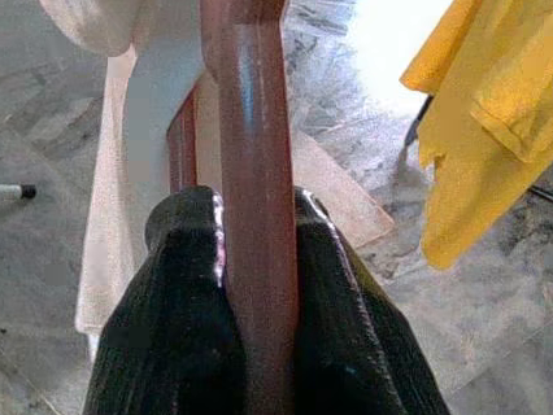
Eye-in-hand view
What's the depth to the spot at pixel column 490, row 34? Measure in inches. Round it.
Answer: 28 in.
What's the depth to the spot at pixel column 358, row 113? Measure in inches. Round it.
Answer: 51 in.
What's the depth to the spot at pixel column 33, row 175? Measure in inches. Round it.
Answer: 40 in.
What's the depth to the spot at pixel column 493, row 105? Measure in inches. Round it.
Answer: 24 in.
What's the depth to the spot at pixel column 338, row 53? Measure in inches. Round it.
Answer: 57 in.
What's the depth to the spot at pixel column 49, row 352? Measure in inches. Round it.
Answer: 32 in.
